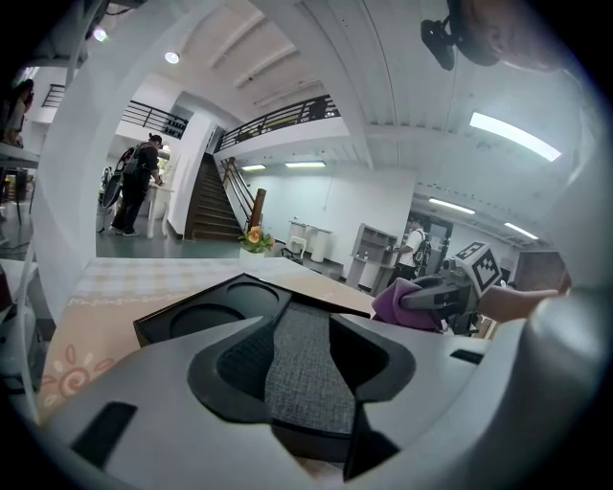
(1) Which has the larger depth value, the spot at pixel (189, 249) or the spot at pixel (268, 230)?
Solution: the spot at pixel (268, 230)
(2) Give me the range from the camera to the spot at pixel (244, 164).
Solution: roughly 4.3 m
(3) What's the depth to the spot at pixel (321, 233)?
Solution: roughly 3.3 m
